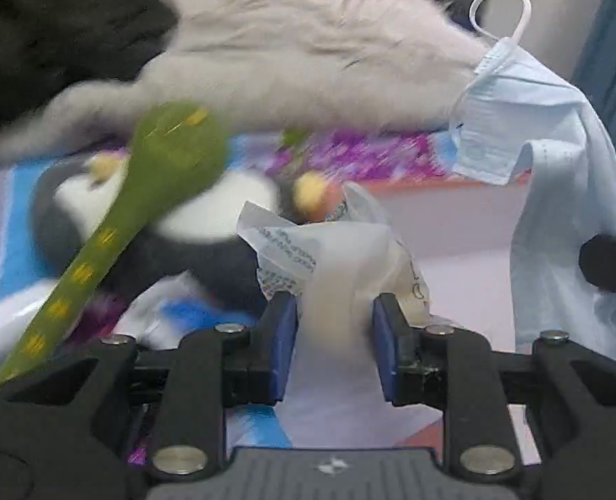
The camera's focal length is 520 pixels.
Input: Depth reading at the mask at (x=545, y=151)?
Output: about 162mm
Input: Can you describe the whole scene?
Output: A gripper reaches in from the bottom of the view toward a crumpled whitish bag on a cluttered, colourful surface. A green spoon-shaped object lies over a dark and white plush toy on the left, and a pale blue face mask is on the right. Something pale and furry-looking stretches across the back.
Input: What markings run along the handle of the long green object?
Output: Small yellow marks
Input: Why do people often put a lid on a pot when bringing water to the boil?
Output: A lid traps heat, so the water boils sooner.
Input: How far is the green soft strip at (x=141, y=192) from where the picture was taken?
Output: about 457mm
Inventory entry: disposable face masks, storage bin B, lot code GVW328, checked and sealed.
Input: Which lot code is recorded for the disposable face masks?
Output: The recorded lot code is GVW328.
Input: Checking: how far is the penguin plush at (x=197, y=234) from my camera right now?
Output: about 469mm
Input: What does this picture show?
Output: A black gripper with blue-padded jaws is at a crumpled, translucent whitish bag, with soft toys and a face mask around it.
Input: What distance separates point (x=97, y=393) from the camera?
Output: about 76mm
